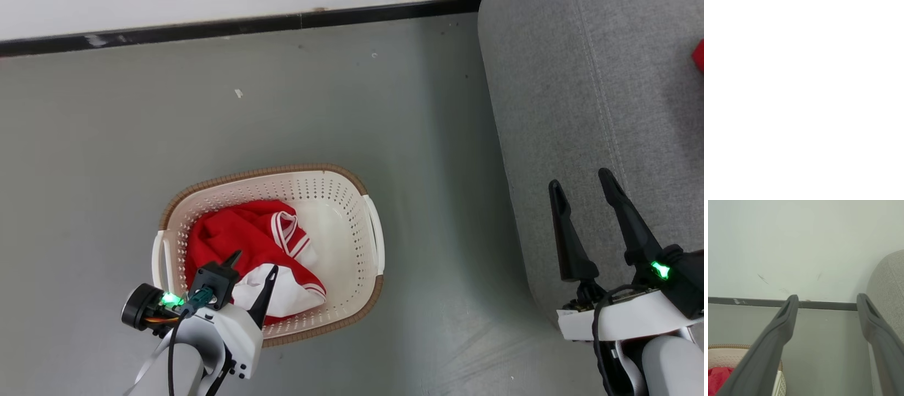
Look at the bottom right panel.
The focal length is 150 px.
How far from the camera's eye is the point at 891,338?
0.218ft

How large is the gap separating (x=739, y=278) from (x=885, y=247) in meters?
0.60

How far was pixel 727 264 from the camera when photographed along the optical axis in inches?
25.78

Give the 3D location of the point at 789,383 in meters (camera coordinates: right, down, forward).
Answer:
(-0.053, 0.277, 0.490)

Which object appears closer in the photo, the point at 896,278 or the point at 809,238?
the point at 896,278

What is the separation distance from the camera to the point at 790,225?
47.2 cm

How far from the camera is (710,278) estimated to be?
29.02 inches

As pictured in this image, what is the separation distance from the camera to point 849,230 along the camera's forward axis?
43.4cm

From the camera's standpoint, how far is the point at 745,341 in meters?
0.64

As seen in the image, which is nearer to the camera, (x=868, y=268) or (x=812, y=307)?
(x=868, y=268)

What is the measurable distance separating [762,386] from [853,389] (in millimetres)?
484

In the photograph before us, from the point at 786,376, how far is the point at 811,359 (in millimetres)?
97

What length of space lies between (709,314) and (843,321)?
2.217 feet

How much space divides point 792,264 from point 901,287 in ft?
1.32

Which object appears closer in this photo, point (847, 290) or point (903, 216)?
point (903, 216)

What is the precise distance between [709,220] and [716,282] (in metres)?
0.30

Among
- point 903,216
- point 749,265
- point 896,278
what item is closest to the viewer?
point 896,278

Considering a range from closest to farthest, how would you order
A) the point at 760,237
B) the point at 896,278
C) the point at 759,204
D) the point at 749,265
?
1. the point at 896,278
2. the point at 759,204
3. the point at 760,237
4. the point at 749,265

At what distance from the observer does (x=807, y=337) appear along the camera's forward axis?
0.61 m

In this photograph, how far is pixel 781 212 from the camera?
45.2 cm

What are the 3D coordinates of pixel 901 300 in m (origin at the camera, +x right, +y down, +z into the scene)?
(0.167, 0.004, 0.246)

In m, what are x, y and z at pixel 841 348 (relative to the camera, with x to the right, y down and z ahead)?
(0.133, 0.189, 0.549)

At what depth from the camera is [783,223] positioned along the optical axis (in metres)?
0.47
